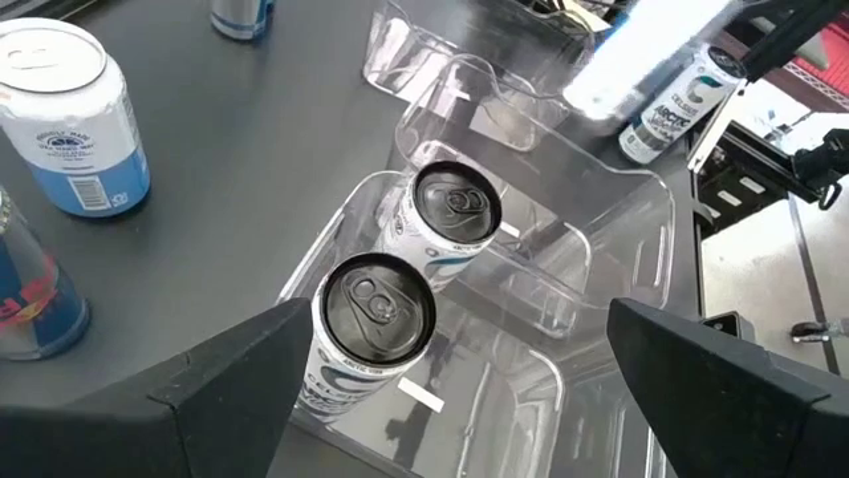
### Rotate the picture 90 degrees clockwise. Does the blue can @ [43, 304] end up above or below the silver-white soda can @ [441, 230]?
above

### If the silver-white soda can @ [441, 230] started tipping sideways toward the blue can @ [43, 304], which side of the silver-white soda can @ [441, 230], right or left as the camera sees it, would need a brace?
left

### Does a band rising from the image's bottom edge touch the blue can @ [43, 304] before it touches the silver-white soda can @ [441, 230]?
yes

